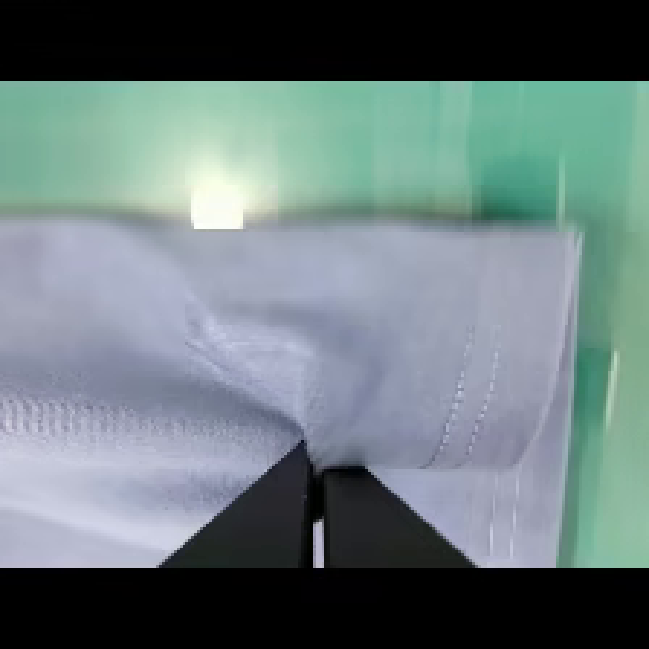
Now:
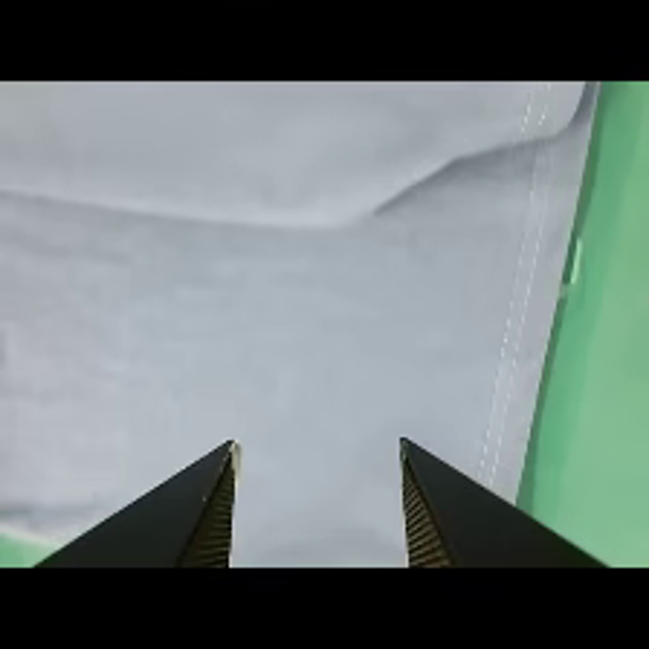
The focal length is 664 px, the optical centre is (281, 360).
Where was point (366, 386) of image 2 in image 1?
out of view
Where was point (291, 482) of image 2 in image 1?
out of view
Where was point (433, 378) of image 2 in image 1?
out of view
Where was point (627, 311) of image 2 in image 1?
out of view
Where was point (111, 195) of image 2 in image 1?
out of view
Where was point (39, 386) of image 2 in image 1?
out of view
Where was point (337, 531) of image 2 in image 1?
out of view
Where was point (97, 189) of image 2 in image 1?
out of view
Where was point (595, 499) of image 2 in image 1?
out of view
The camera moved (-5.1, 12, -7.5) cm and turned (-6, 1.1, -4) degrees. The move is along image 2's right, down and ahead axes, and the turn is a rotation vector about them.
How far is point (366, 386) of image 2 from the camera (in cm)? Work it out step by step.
In image 1: out of view, so can't triangulate
Depth ~ 34.0 cm
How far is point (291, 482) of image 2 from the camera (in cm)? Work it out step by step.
In image 1: out of view, so can't triangulate
Depth ~ 36.8 cm
